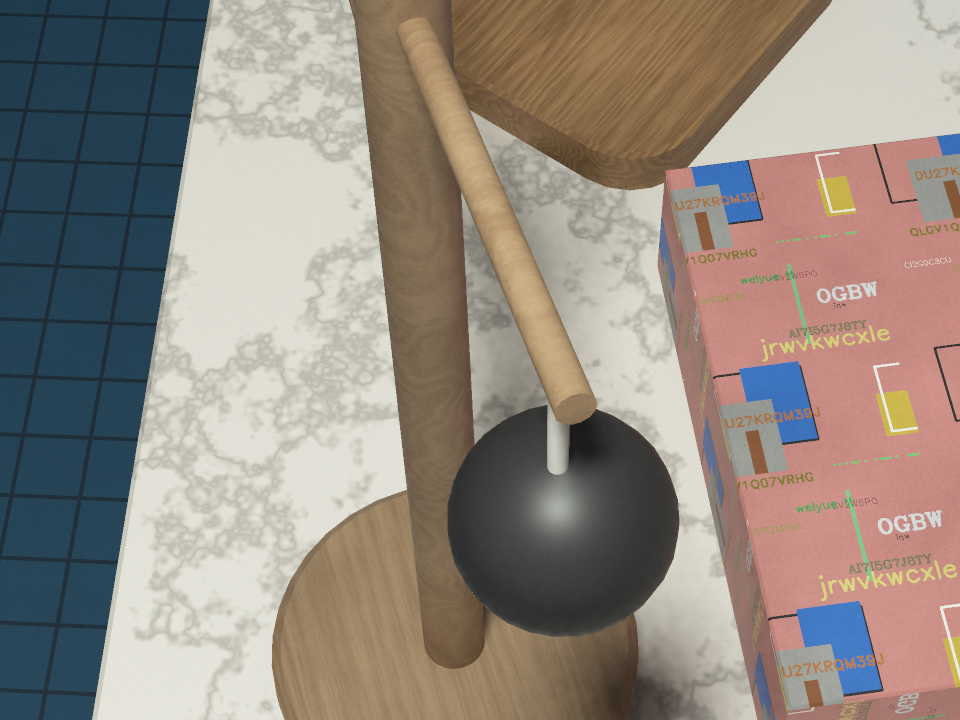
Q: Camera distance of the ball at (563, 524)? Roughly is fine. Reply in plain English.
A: The estimated depth of the ball at (563, 524) from the camera is 35cm.
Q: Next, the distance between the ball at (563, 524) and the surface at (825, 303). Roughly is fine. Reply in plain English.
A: The estimated distance from the surface at (825, 303) to the ball at (563, 524) is 30cm.
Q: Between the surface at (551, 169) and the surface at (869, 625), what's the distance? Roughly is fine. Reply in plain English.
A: A straight line from the surface at (551, 169) to the surface at (869, 625) would be 22cm long.
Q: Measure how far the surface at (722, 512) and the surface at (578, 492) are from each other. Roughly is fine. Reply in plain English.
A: From the surface at (722, 512) to the surface at (578, 492) it is 30cm.
